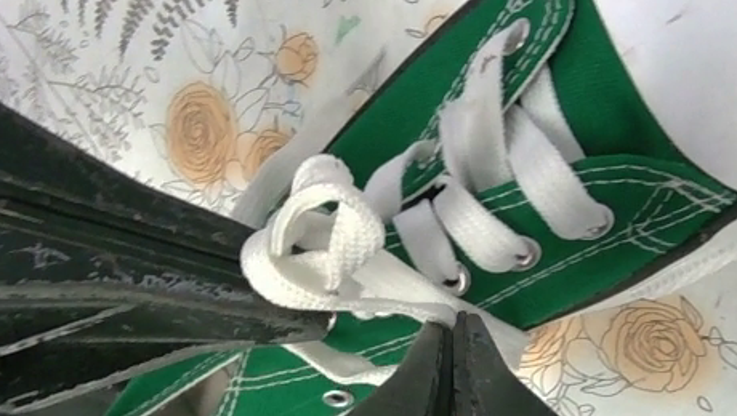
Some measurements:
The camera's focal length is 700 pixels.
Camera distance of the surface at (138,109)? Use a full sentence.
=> The surface at (138,109) has a depth from the camera of 12.0 inches.
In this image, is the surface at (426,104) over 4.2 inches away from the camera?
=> Yes
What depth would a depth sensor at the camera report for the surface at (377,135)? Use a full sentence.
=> In camera coordinates, the surface at (377,135) has a depth of 7.7 inches.
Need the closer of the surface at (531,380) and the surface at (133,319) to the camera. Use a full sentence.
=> Between the surface at (531,380) and the surface at (133,319), the one that comes first in depth is the surface at (133,319).
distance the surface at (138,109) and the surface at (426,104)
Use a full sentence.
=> distance from the surface at (138,109) to the surface at (426,104) is roughly 6.5 inches
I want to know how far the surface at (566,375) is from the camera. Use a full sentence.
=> The distance between the camera and the surface at (566,375) comes out to 7.8 inches.
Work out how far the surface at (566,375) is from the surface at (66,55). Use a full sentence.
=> Taking depth into account, the surface at (566,375) and the surface at (66,55) are 10.3 inches apart.
